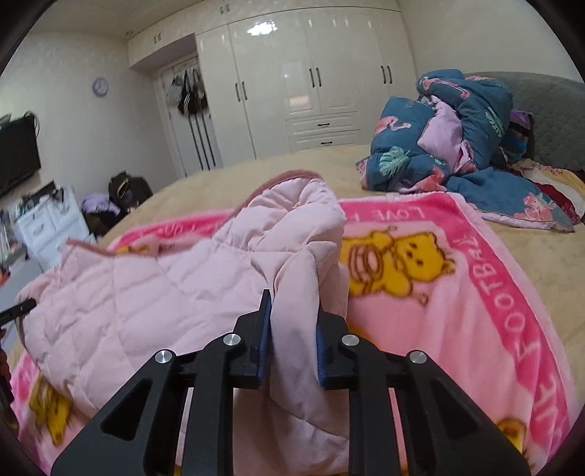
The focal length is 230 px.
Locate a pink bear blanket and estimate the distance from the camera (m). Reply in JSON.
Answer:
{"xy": [457, 293], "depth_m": 0.240}

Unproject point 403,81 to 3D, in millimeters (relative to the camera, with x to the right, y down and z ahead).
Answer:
(1247, -1757, 1794)

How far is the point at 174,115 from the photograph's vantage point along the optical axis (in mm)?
2568

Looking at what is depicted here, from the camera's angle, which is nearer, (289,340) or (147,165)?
(289,340)

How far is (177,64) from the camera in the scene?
214.0 centimetres

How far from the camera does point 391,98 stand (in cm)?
76.1

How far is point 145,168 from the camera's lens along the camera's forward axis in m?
2.310

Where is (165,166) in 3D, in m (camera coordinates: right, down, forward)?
(-1.812, -1.071, 2.743)

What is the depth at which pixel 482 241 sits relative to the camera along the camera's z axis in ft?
1.036

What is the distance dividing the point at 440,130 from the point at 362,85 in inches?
73.73

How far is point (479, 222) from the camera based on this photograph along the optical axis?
359 mm

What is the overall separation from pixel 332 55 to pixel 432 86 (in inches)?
66.80

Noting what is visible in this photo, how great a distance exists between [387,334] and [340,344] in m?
0.198

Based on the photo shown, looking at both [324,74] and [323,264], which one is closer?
[323,264]

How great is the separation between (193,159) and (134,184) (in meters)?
1.353

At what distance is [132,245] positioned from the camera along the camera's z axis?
0.514 meters

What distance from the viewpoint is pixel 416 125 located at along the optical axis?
1.990ft

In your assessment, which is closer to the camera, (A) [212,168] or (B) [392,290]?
(B) [392,290]
